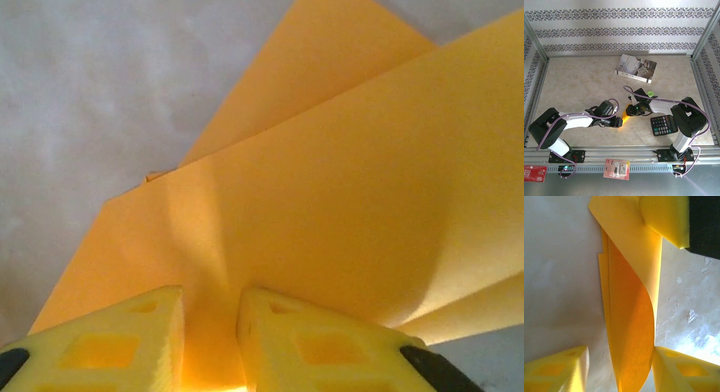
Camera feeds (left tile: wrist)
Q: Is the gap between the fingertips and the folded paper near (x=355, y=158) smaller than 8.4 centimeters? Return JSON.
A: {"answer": true}
